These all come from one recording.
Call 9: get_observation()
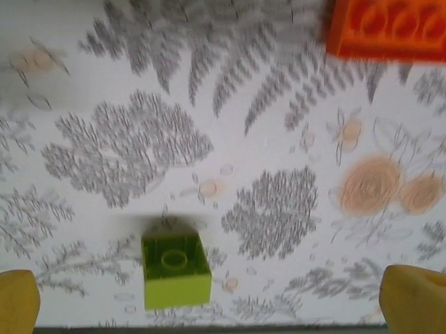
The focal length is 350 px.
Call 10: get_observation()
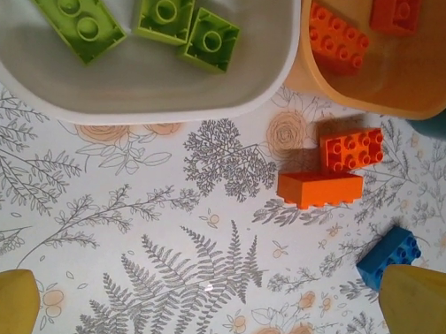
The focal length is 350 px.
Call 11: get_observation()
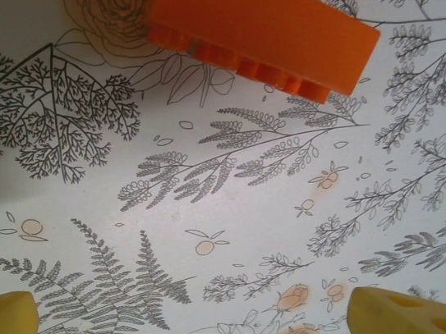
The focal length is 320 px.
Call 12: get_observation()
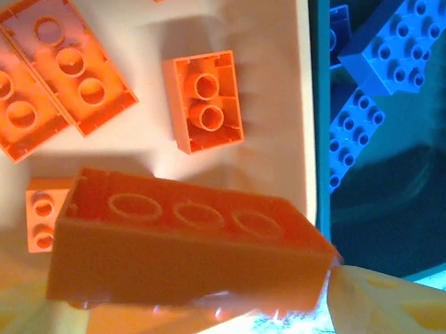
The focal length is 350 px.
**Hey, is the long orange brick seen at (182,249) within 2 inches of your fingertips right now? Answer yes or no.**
yes

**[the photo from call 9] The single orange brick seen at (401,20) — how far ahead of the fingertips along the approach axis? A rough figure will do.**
about 4 inches

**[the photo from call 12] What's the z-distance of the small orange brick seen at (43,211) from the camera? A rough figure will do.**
about 6 inches

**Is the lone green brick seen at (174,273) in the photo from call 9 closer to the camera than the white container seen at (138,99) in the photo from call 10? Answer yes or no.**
yes

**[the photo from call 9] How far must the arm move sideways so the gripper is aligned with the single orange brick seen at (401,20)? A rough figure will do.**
right by 3 inches

